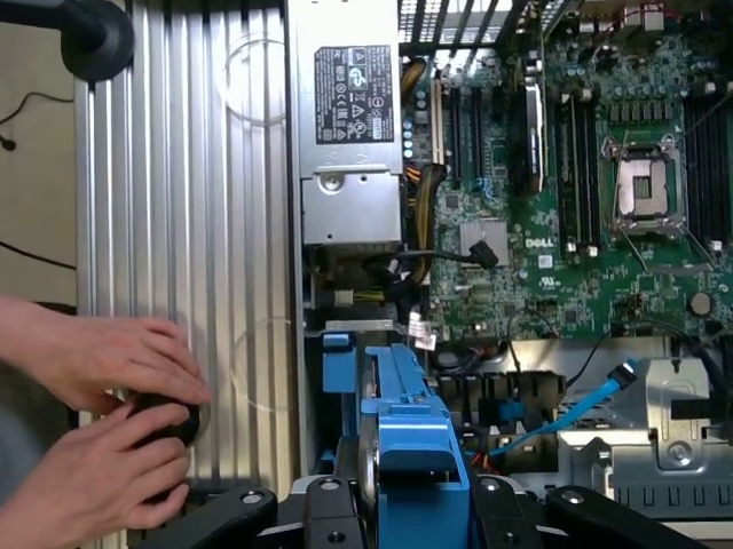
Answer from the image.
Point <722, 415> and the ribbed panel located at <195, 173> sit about 20 in from each other.
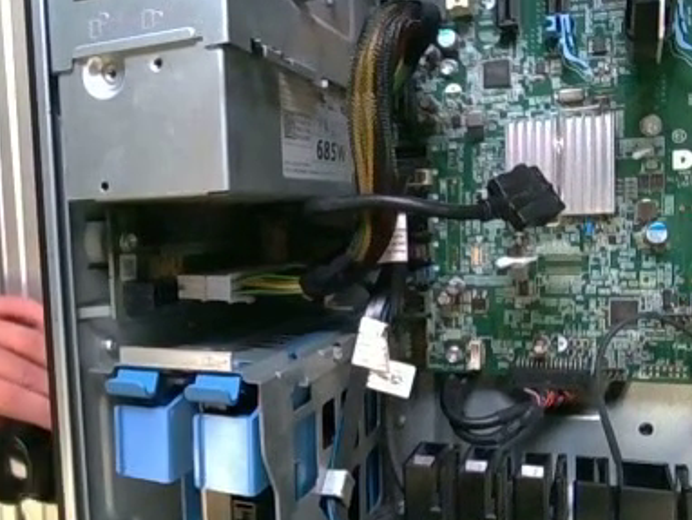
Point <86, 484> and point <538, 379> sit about 8 in from each other.
